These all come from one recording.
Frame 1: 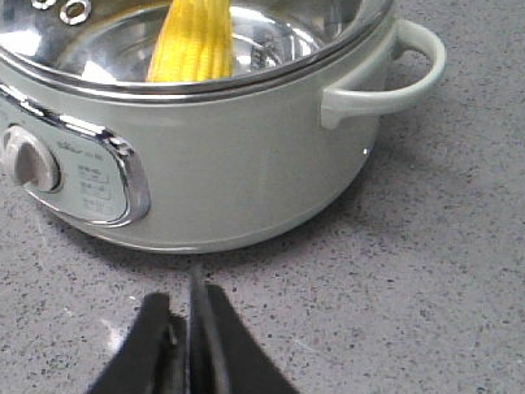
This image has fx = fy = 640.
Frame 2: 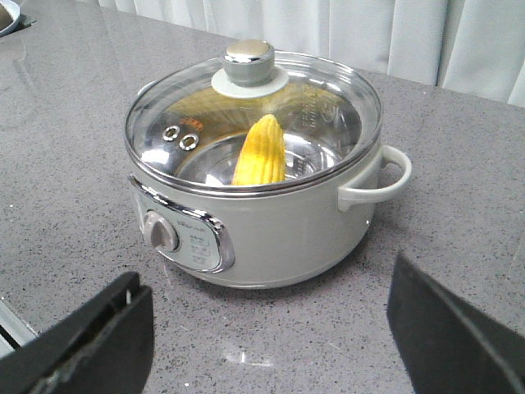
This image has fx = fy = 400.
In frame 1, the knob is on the left.
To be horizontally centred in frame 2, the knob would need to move right.
